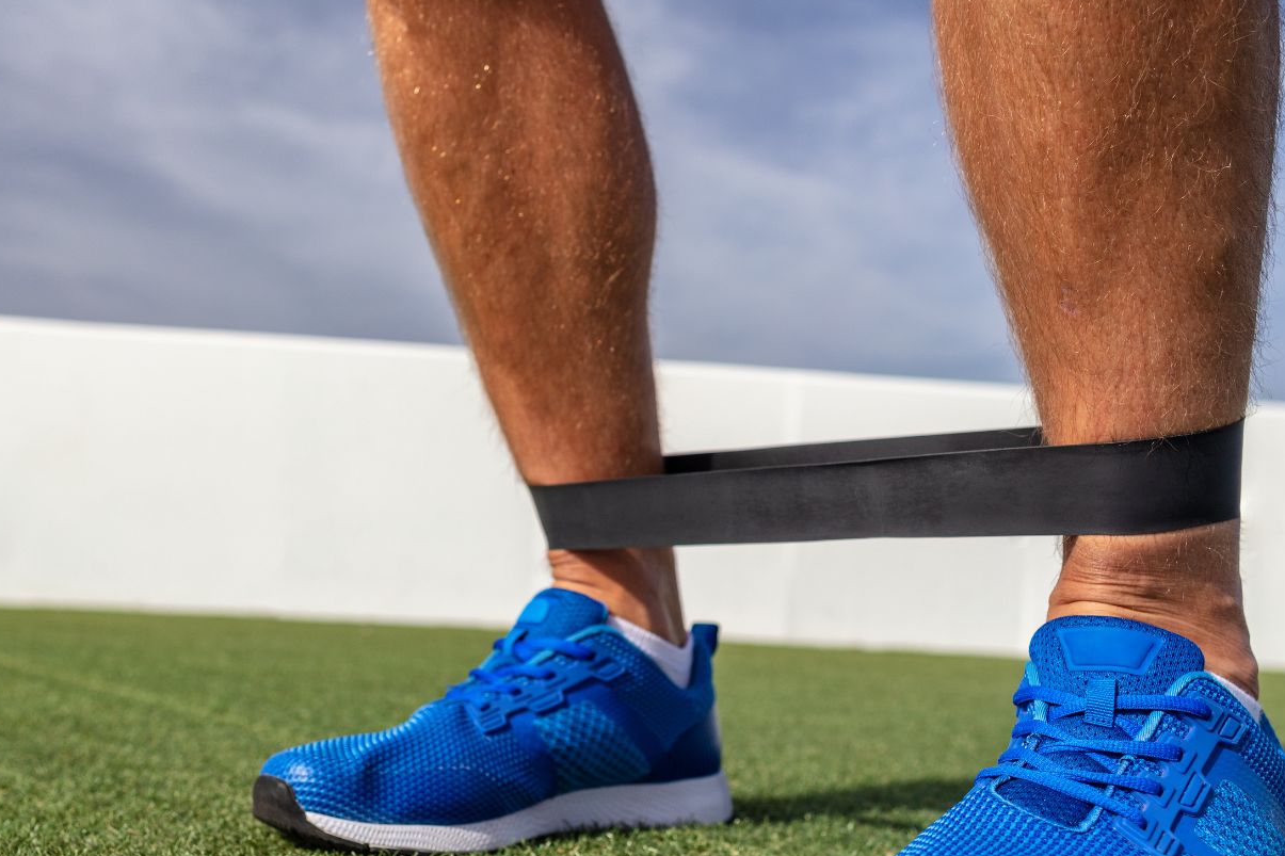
width check, the black resistance band vs 2.1 cm: is it wider
Write 1 for yes and 0 for no. 1
Camera distance of the black resistance band? 72.5 cm.
